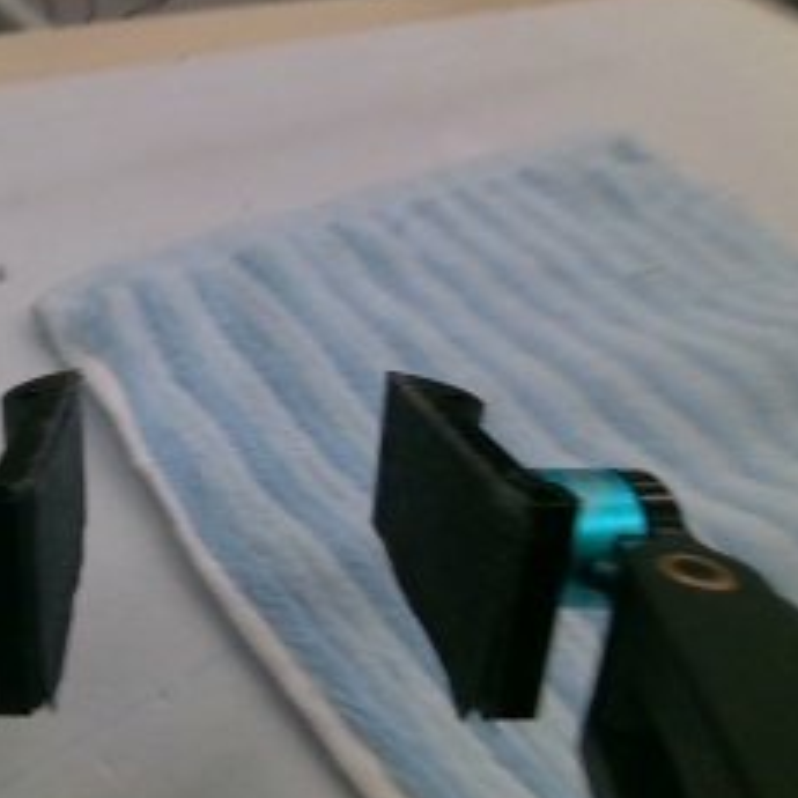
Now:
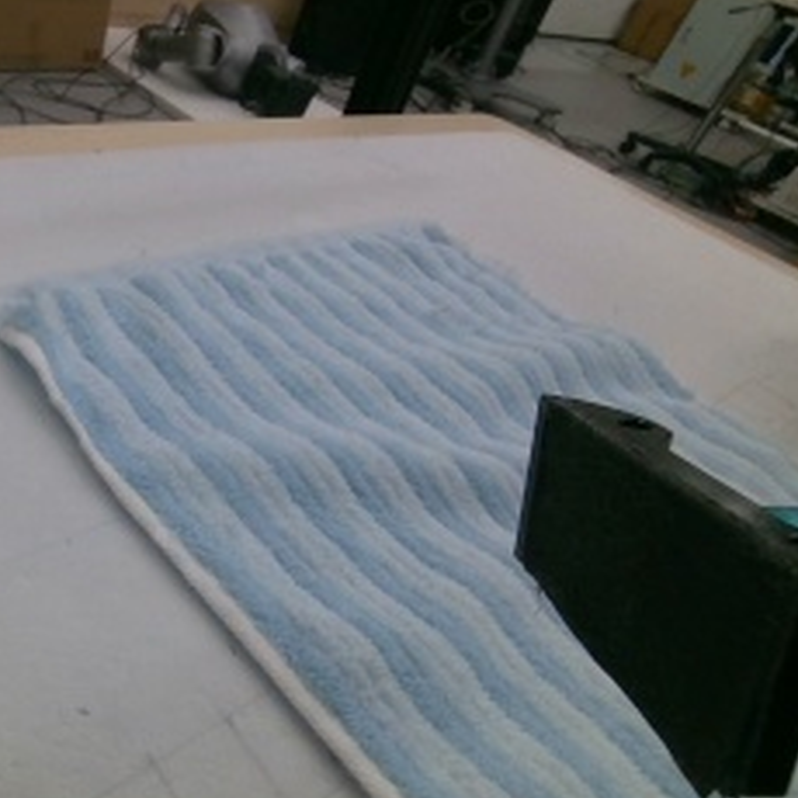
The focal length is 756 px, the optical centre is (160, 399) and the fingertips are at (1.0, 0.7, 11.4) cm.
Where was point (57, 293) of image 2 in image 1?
[137, 286]
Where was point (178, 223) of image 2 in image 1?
[290, 161]
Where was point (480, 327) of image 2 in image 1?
[709, 294]
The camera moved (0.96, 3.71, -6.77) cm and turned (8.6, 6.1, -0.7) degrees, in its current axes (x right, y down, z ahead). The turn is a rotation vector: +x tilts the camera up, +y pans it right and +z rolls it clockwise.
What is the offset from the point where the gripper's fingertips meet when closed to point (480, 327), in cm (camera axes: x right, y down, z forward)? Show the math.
Match in image 1: (709, 294)
Lens distortion: small
Corrected for the turn = (709, 294) rotated by (-8.6, -6.1, 0.7) degrees = (591, 417)
Parallax in x = 591 - 480 = 111 px
Pixels from centre = 591 - 160 = 431 px
Depth = (focal length * move right - pixels from centre * move ahead) / parallax = (756 * 0.96 - 431 * (-6.77)) / 111 = (725.76 - (-2917.87)) / 111 = 3643.63 / 111 = 32.8 cm
Right of the camera = (x - centre x) * depth / focal length = (480 - 160) * 32.8 / 756 = 13.9 cm
Down from the camera = (y - centre y) * depth / focal length = (327 - 399) * 32.8 / 756 = -3.1 cm
Offset = (right, down, depth) - fingertips = (13.9, -3.1, 32.8) - (1.0, 0.7, 11.4) = (12.9, -3.8, 21.4) cm
Is that point where the fingertips would close? no
